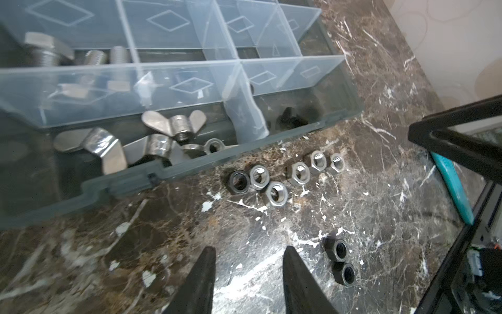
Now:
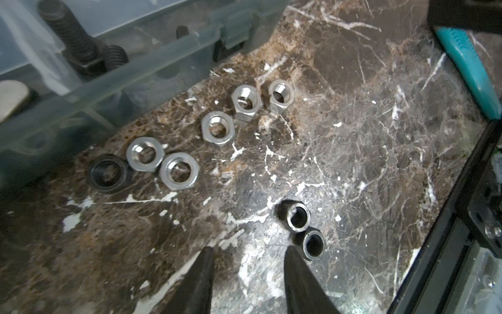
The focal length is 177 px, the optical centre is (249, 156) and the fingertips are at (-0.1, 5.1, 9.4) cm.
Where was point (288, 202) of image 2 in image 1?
[332, 238]
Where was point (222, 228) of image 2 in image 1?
[289, 242]
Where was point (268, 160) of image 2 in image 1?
[322, 204]
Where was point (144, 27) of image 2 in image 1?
[265, 99]
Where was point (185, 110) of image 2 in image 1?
[279, 154]
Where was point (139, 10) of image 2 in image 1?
[268, 90]
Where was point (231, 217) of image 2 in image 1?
[296, 236]
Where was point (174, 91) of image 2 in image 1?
[275, 141]
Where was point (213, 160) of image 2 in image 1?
[290, 193]
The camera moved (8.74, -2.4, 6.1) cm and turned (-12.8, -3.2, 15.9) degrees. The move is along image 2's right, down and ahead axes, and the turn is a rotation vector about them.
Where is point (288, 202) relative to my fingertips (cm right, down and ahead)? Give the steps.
Match in image 1: (332, 238)
Lens distortion: small
With the camera's turn undone = (332, 238) rotated by (12.8, 3.2, -15.9) degrees = (352, 170)
Parallax in x = 352 - 288 = 64 px
Pixels from centre = 352 - 249 = 103 px
Depth = (focal length * move right - pixels from centre * move ahead) / parallax = (177 * 8.74 - 103 * 6.1) / 64 = (1546.98 - 628.3) / 64 = 918.68 / 64 = 14.4 cm
Right of the camera ≈ 3.2 cm
Down from the camera ≈ 3.5 cm
From the fingertips = (right, down, depth) - fingertips = (3.2, 3.5, 14.4) - (-0.1, 5.1, 9.4) = (3.3, -1.6, 5.0) cm
Between the fingers? no
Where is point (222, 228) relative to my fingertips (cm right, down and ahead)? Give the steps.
Match in image 1: (289, 242)
Lens distortion: small
With the camera's turn undone = (289, 242) rotated by (12.8, 3.2, -15.9) degrees = (312, 184)
Parallax in x = 312 - 222 = 90 px
Pixels from centre = 312 - 249 = 63 px
Depth = (focal length * move right - pixels from centre * move ahead) / parallax = (177 * 8.74 - 63 * 6.1) / 90 = (1546.98 - 384.3) / 90 = 1162.68 / 90 = 12.9 cm
Right of the camera ≈ -2.0 cm
Down from the camera ≈ 4.9 cm
From the fingertips = (right, down, depth) - fingertips = (-2.0, 4.9, 12.9) - (-0.1, 5.1, 9.4) = (-1.9, -0.2, 3.5) cm
Between the fingers? no
